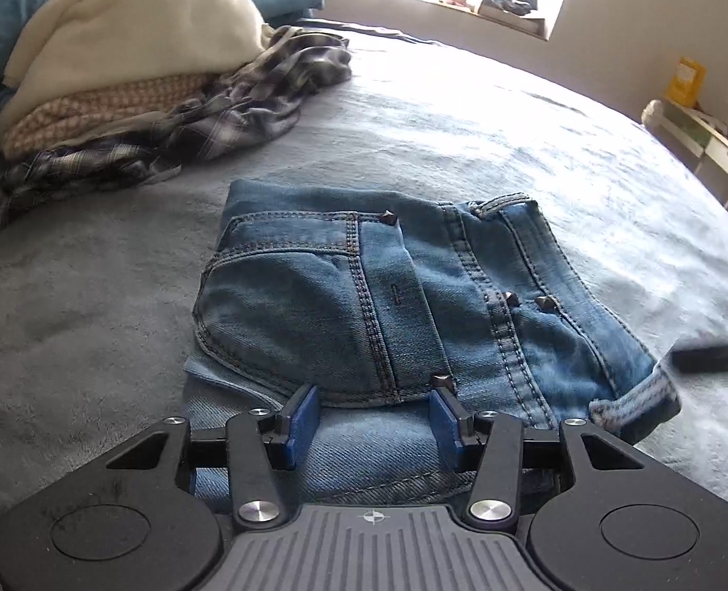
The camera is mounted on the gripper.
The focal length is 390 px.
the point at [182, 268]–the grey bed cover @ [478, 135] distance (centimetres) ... 40.8
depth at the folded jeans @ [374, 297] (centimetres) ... 15.8
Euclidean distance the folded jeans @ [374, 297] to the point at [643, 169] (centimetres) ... 72.1
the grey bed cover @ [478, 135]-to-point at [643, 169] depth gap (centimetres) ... 10.7
